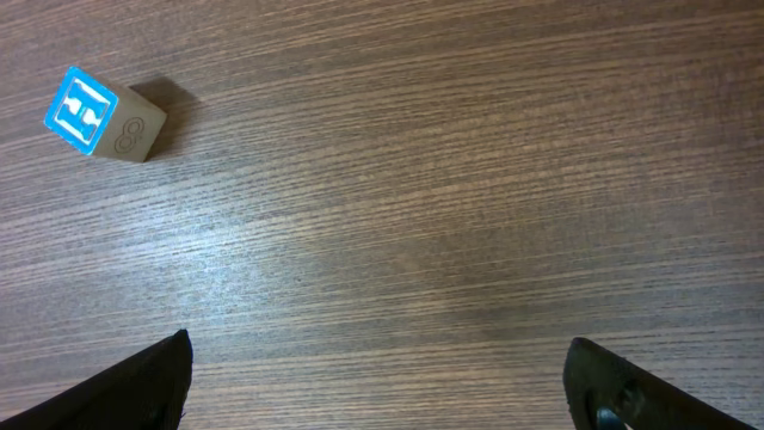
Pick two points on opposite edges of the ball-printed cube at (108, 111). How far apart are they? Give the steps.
Actual span ~ 3.4 cm
Edge pixels: (87, 153), (121, 86)
Apparent span = sqrt((121 - 87)**2 + (153 - 86)**2) = 75 px
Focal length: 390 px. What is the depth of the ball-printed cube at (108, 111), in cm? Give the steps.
Depth = focal length * actual span / apparent span = 390 * 3.4 / 75 = 17.7 cm
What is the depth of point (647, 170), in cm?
15.9
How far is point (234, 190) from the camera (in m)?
0.192
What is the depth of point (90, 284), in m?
0.207
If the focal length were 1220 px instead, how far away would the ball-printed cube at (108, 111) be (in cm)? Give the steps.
Depth = focal length * actual span / apparent span = 1220 * 3.4 / 75 = 55.3 cm
